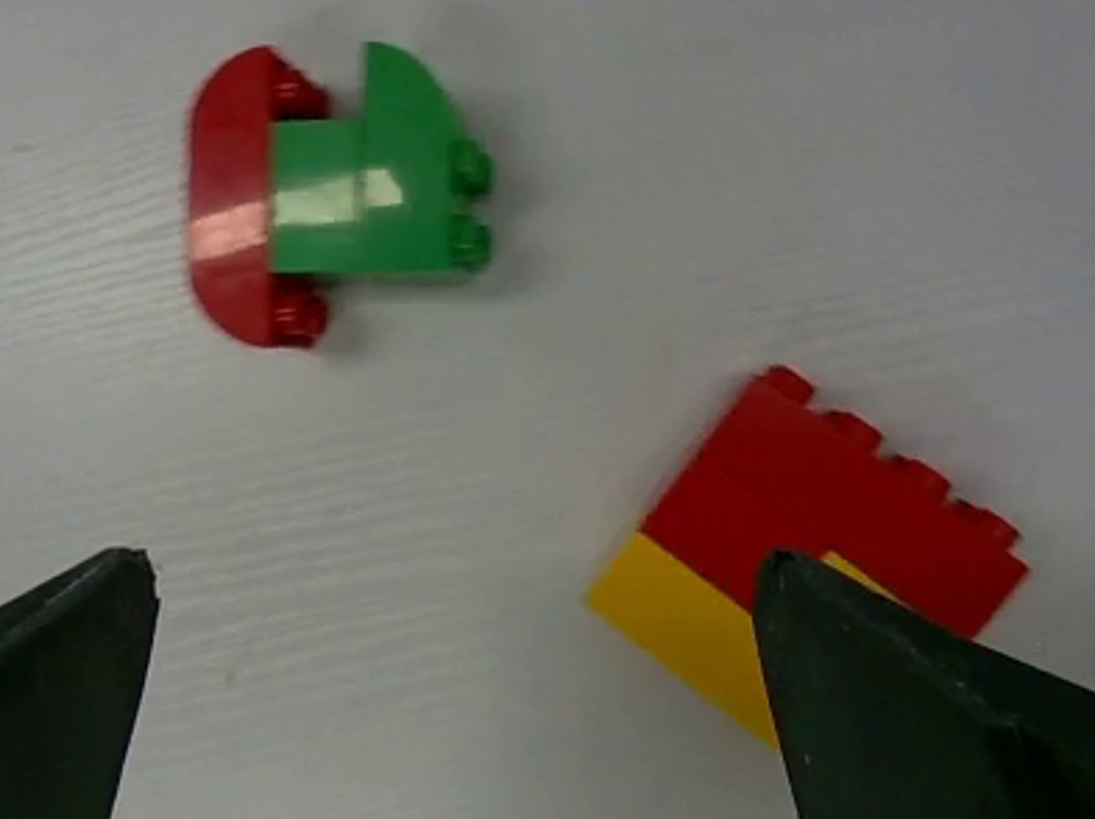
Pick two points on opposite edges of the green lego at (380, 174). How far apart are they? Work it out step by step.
Actual size ≈ 4.6 cm
Endpoints: (379, 275), (383, 46)
Size in pixels = √((383 − 379)² + (275 − 46)²) = 229 px
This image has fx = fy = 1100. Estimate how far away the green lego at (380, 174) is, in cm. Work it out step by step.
Distance from the camera = focal length × actual size / size in pixels = 1100 × 4.6 / 229 = 22.1 cm
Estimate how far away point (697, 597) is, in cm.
21.5
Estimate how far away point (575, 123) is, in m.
0.25
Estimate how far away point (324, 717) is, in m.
0.26
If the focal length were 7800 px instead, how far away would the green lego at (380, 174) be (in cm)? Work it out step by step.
Distance from the camera = focal length × actual size / size in pixels = 7800 × 4.6 / 229 = 156.7 cm
